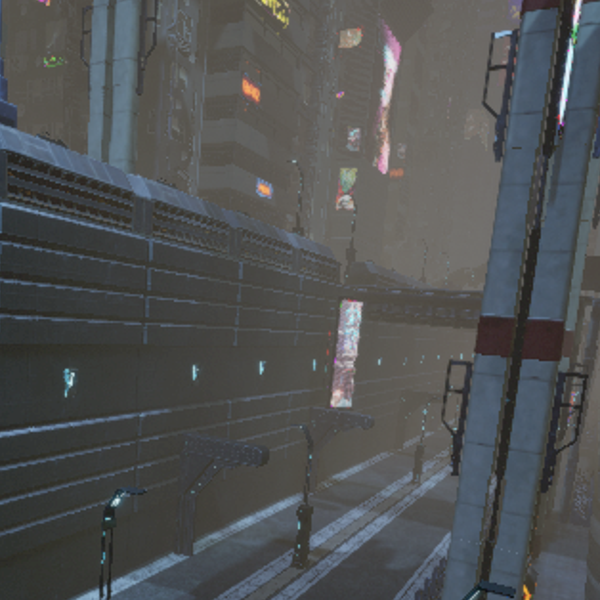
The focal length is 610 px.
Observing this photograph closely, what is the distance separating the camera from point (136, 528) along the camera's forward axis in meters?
21.0

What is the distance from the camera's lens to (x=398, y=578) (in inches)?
896

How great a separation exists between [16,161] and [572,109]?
48.0 ft

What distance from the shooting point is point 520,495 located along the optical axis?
1694 cm

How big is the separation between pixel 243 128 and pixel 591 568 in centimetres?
3391

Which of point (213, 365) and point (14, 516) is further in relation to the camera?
point (213, 365)

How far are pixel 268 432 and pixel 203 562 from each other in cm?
857

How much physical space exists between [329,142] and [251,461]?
158ft

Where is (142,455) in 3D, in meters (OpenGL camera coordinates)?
(-5.66, -5.62, -20.90)

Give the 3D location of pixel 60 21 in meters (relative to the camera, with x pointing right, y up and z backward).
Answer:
(-15.81, 17.60, -42.81)

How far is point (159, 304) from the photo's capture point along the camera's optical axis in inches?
848

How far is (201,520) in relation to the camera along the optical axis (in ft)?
81.6

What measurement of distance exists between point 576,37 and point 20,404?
17.4m

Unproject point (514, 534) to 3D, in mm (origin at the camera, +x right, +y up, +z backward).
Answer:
(6082, -6705, -16866)

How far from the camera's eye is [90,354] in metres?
18.8

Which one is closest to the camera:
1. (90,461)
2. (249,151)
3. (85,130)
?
(90,461)

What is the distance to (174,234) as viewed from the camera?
2311 cm

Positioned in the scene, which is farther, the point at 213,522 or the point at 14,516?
the point at 213,522

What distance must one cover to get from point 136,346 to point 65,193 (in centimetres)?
537

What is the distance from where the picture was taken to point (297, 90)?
51128mm

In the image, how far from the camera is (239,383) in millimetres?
27203

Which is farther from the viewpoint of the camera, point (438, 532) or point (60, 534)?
point (438, 532)

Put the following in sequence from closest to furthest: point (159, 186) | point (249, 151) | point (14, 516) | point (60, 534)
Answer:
1. point (14, 516)
2. point (60, 534)
3. point (159, 186)
4. point (249, 151)
